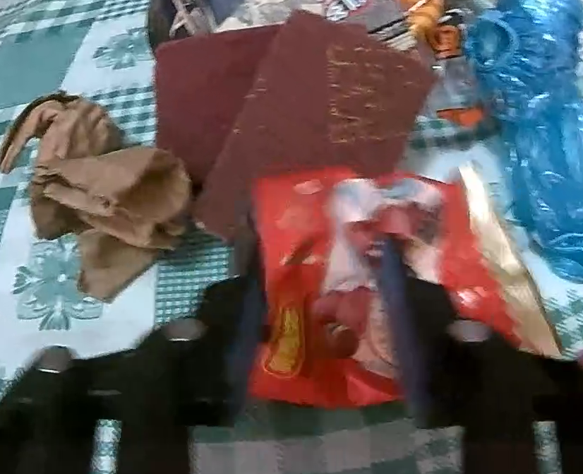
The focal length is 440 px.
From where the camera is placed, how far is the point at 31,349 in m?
0.140

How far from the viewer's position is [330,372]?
10.9 cm

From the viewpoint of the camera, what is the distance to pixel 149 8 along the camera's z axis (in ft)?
0.565

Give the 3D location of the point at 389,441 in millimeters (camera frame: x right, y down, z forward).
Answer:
(28, 64, 122)

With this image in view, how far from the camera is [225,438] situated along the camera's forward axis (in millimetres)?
124

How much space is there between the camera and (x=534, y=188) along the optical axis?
0.141 m

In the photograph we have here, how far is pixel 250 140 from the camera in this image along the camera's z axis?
0.471 feet

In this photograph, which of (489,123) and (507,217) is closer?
(507,217)

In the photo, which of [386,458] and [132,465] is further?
[386,458]

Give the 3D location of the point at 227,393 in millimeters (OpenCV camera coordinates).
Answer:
(-12, 29, 76)

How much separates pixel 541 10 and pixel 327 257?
0.131m

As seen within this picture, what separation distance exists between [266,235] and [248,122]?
0.173 ft

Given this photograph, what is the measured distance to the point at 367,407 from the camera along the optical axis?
0.128 m

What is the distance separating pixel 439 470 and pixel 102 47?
0.276 metres

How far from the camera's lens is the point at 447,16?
0.181 meters

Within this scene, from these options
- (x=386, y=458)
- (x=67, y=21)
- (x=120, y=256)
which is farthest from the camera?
(x=67, y=21)

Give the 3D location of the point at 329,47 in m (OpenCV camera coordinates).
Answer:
(0.013, -0.064, 0.138)

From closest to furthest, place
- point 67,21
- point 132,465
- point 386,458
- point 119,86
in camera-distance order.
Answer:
point 132,465 → point 386,458 → point 119,86 → point 67,21

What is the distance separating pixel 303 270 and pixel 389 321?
0.024m

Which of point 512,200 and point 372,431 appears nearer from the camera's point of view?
point 372,431

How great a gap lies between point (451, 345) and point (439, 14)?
0.502ft

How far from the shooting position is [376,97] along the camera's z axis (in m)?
0.138

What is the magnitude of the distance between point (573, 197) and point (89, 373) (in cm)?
15.1
